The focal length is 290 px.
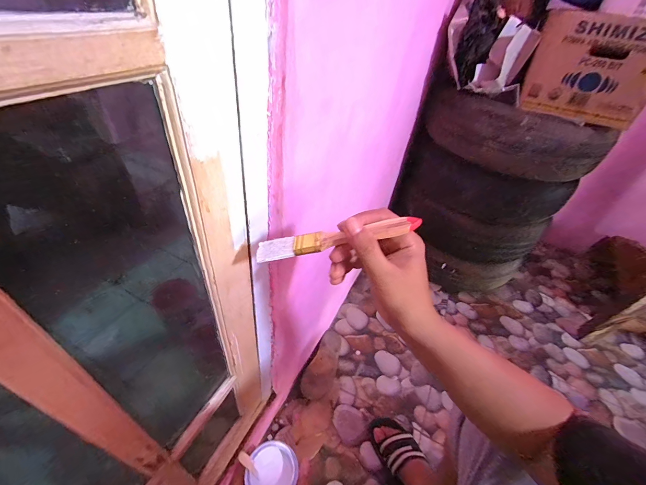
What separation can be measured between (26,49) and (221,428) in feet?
2.922

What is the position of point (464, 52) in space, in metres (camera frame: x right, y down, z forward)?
(0.396, -0.531, 0.813)

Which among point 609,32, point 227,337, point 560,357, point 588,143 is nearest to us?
point 227,337

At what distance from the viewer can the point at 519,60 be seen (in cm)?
78.6

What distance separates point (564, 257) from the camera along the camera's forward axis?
4.777 feet

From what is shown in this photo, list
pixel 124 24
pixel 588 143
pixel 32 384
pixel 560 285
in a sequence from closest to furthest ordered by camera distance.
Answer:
1. pixel 124 24
2. pixel 32 384
3. pixel 588 143
4. pixel 560 285

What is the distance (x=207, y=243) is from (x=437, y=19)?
0.844 meters

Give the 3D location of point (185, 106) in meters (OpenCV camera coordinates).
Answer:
(-0.095, -0.094, 0.202)

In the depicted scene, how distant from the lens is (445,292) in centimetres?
123.7

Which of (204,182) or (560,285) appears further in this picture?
(560,285)

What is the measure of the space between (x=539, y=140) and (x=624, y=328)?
36.66 inches

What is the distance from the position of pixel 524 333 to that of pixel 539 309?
0.178 m

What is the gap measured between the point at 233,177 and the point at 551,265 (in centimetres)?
171.7

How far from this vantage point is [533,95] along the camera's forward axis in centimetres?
81.1

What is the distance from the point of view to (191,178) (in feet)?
0.770

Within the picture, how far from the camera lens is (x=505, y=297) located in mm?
1237

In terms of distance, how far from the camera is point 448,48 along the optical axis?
2.790ft

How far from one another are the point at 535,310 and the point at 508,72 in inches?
36.98

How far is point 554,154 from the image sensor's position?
89.4 centimetres

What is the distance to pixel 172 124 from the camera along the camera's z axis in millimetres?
204

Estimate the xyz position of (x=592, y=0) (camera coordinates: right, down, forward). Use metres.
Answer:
(0.662, -0.593, 0.714)

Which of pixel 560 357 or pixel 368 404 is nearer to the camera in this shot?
pixel 368 404

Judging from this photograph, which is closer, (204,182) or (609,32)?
(204,182)
